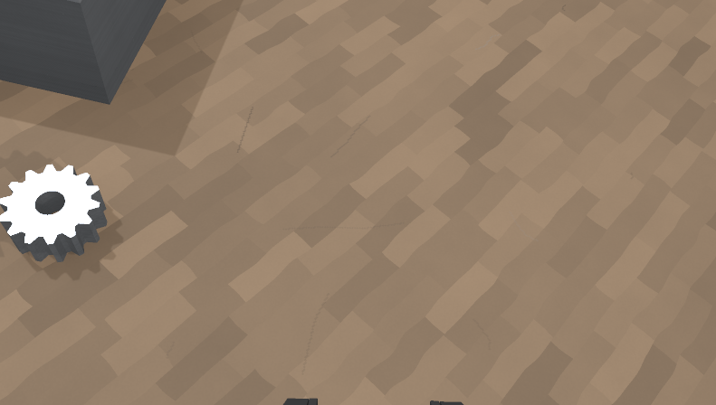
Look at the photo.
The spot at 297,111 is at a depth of 307 millimetres.
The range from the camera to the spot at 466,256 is 276 millimetres.
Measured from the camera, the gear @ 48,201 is 256 millimetres away.
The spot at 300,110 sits 308 millimetres from the camera.
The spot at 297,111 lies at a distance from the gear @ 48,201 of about 115 millimetres.
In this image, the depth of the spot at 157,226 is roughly 265 millimetres.
